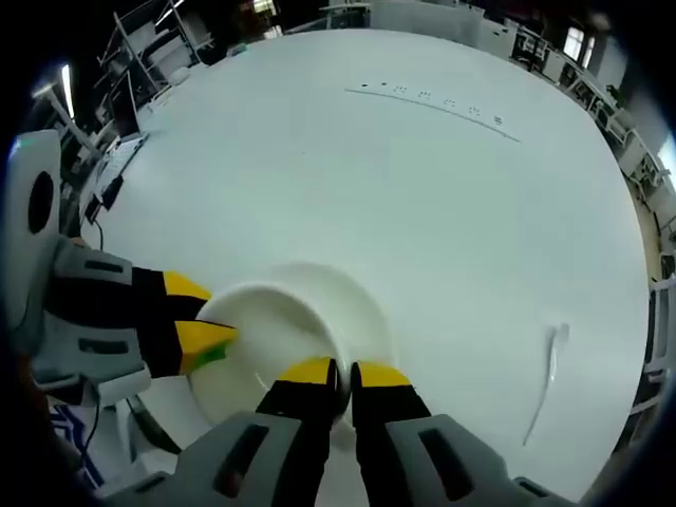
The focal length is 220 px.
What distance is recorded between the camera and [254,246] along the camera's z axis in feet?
0.701

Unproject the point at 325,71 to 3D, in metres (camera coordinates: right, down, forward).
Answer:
(-0.037, -0.388, 0.351)

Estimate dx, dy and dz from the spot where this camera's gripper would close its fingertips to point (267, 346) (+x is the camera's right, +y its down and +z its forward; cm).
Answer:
(-6.5, 1.0, 1.6)

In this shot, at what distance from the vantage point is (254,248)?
0.213 metres

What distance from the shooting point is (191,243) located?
0.229 metres

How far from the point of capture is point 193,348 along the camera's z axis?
10.5 centimetres

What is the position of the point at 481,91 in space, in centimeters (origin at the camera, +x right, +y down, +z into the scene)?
(27.1, -32.3, 28.5)

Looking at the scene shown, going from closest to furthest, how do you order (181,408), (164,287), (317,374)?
(317,374) → (164,287) → (181,408)

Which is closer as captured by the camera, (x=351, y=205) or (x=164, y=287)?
(x=164, y=287)

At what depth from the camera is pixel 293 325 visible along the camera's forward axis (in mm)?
144

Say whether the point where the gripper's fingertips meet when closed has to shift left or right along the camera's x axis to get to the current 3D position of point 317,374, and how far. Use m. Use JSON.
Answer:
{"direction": "left", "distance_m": 0.024}

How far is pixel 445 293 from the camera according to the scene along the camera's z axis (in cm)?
17.4

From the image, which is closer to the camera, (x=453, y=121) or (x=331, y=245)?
(x=331, y=245)

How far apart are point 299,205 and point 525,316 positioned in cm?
25.4

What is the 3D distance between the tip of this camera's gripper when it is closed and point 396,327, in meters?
0.053

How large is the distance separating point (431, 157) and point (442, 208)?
0.235 feet

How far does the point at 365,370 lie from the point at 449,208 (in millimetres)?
174

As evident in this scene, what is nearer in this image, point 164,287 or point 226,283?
point 164,287

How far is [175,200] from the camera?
26.6 centimetres

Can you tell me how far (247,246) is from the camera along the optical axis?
21.5 centimetres

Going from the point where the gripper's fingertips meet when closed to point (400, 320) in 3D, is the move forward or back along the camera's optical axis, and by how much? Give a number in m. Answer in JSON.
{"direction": "forward", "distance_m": 0.044}

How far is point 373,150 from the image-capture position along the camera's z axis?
24.1 cm

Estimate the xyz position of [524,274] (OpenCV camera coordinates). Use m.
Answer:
(0.179, 0.019, 0.167)

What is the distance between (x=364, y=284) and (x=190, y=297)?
139 millimetres

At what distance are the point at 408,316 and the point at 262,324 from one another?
11.3 cm

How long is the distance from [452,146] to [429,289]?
0.612 ft

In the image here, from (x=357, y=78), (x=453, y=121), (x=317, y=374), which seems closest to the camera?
(x=317, y=374)
